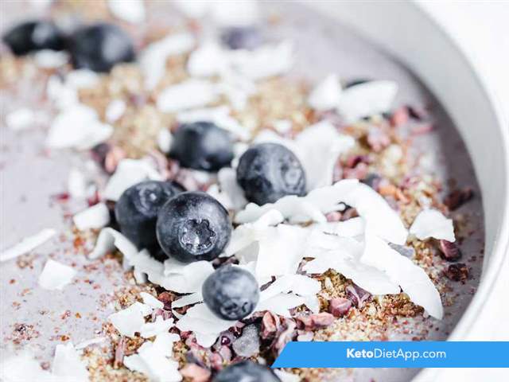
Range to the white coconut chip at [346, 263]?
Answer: It's roughly 21.3 cm from the lens.
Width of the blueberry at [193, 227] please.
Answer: Best guess: 1.4 cm.
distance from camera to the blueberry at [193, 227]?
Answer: The depth is 21.4 cm.
